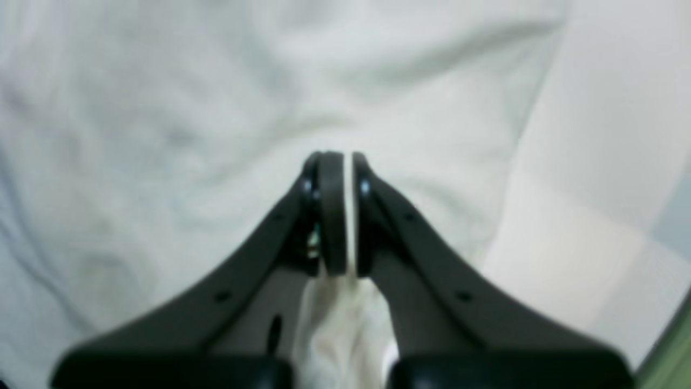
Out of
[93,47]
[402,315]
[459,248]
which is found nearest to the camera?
[402,315]

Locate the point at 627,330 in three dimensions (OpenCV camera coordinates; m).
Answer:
(0.244, 0.118, 0.253)

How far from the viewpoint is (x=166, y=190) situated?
0.16 metres

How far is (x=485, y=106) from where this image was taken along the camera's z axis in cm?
19.3

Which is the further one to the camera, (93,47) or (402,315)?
(93,47)

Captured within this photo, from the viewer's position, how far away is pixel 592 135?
21.8 centimetres

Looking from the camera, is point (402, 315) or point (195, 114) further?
point (195, 114)

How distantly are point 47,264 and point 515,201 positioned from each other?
0.914 ft

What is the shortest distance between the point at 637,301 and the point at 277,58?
1.141ft

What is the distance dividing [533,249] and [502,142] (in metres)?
0.08

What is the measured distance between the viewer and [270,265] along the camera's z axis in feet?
0.22

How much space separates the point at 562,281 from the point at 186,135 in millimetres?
280

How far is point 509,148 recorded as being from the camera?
7.91 inches

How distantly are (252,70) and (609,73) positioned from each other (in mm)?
252

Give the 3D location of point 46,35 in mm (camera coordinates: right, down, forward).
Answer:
(-143, -76, 138)

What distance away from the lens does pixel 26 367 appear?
15.3 centimetres

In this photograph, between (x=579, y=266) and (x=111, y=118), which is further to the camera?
(x=579, y=266)

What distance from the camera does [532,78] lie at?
0.653 feet

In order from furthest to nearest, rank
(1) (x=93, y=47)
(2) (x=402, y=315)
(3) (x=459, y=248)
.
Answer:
1. (3) (x=459, y=248)
2. (1) (x=93, y=47)
3. (2) (x=402, y=315)

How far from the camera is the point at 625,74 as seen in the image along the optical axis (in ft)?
0.72

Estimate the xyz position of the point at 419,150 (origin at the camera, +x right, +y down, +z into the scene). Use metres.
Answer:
(0.046, -0.028, 0.185)

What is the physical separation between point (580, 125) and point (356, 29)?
17.7 cm

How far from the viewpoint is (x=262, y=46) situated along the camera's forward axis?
16.0 cm
